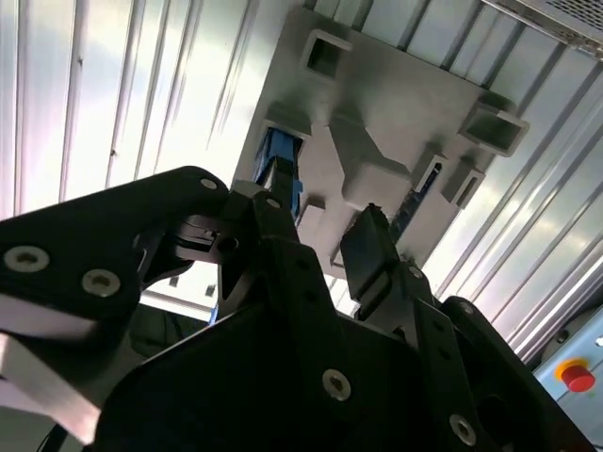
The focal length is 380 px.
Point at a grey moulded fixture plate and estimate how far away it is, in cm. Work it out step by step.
Pixel: (386, 122)
Opposite edges: (255, 112), (463, 207)
Size in pixels = sqrt((463 - 255)^2 + (207 - 112)^2) = 229 px
Actual size ≈ 19.9 cm
Depth = focal length * actual size / size in pixels = 380 * 19.9 / 229 = 33.0 cm
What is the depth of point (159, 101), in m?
0.31
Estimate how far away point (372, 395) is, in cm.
7.3
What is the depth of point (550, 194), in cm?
36.1
